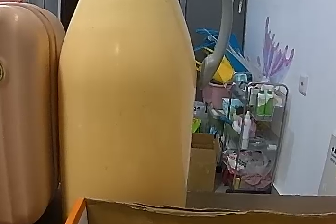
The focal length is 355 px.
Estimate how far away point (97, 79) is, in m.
0.302
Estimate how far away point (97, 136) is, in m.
0.319
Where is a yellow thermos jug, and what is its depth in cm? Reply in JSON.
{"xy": [129, 73], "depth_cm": 29.8}
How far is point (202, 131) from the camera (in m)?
2.548
